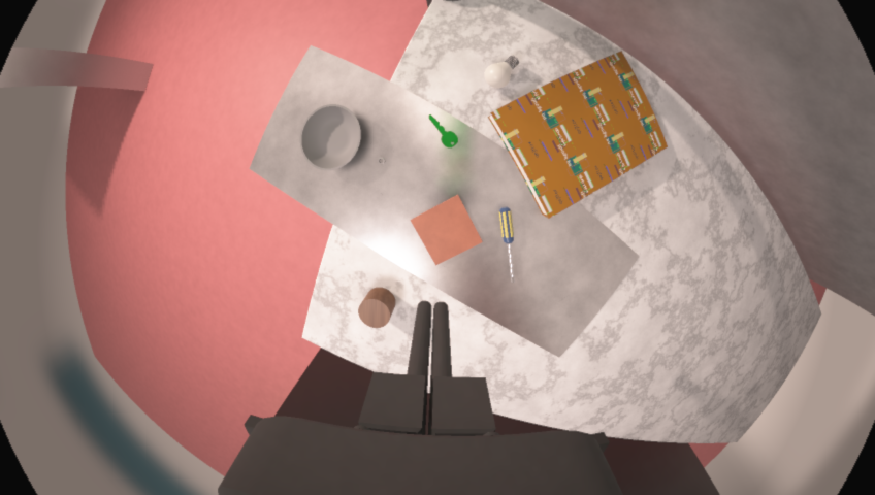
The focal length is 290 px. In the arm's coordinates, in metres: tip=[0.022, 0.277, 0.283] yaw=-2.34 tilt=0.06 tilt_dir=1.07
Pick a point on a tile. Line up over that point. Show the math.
Tile: at (446, 230)
Going straight down, the gripper lands at: (446, 225)
Error right in the picture ≈ -0.001 m
Error up in the picture ≈ -0.006 m
Picture right, in the arm's axes = (cos(yaw), sin(yaw)) = (cos(-2.34), sin(-2.34)) = (-0.696, -0.718)
Picture up, in the arm's axes = (-sin(yaw), cos(yaw)) = (0.718, -0.696)
Move = error right × picture right + error up × picture up = -0.001 × (-0.696, -0.718) + (-0.006) × (0.718, -0.696) = (-0.004, 0.005) m
Goal = tip + move = (0.022, 0.277) + (-0.004, 0.005) = (0.018, 0.282) m
Length of the move = √((-0.004)² + 0.005²) = 0.006 m
Already lined up (within 0.02 m)? 0.006 < 0.02, so yes
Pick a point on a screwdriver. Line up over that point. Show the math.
Screwdriver: at (508, 234)
Going straight down, the gripper lands at: (446, 225)
Error right in the picture ≈ 0.086 m
Error up in the picture ≈ -0.004 m
Picture right, in the arm's axes = (cos(yaw), sin(yaw)) = (cos(-2.34), sin(-2.34)) = (-0.696, -0.718)
Picture up, in the arm's axes = (-sin(yaw), cos(yaw)) = (0.718, -0.696)
Move = error right × picture right + error up × picture up = 0.086 × (-0.696, -0.718) + (-0.004) × (0.718, -0.696) = (-0.063, -0.059) m
Goal = tip + move = (0.022, 0.277) + (-0.063, -0.059) = (-0.041, 0.218) m
Length of the move = √((-0.063)² + (-0.059)²) = 0.086 m
Already lined up (within 0.02 m)? 0.086 ≥ 0.02, so no
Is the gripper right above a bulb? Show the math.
Bulb: at (500, 72)
Going straight down, the gripper lands at: (446, 225)
Error right in the picture ≈ 0.060 m
Error up in the picture ≈ 0.215 m
Picture right, in the arm's axes = (cos(yaw), sin(yaw)) = (cos(-2.34), sin(-2.34)) = (-0.696, -0.718)
Picture up, in the arm's axes = (-sin(yaw), cos(yaw)) = (0.718, -0.696)
Move = error right × picture right + error up × picture up = 0.060 × (-0.696, -0.718) + 0.215 × (0.718, -0.696) = (0.113, -0.193) m
Goal = tip + move = (0.022, 0.277) + (0.113, -0.193) = (0.135, 0.084) m
Length of the move = √(0.113² + (-0.193)²) = 0.224 m
Lined up (within 0.02 m)? 0.224 ≥ 0.02, so no
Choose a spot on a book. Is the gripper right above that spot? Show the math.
Book: at (579, 132)
Going straight down, the gripper lands at: (446, 225)
Error right in the picture ≈ 0.172 m
Error up in the picture ≈ 0.147 m
Picture right, in the arm's axes = (cos(yaw), sin(yaw)) = (cos(-2.34), sin(-2.34)) = (-0.696, -0.718)
Picture up, in the arm's axes = (-sin(yaw), cos(yaw)) = (0.718, -0.696)
Move = error right × picture right + error up × picture up = 0.172 × (-0.696, -0.718) + 0.147 × (0.718, -0.696) = (-0.014, -0.226) m
Goal = tip + move = (0.022, 0.277) + (-0.014, -0.226) = (0.008, 0.051) m
Length of the move = √((-0.014)² + (-0.226)²) = 0.226 m
Lined up (within 0.02 m)? 0.226 ≥ 0.02, so no
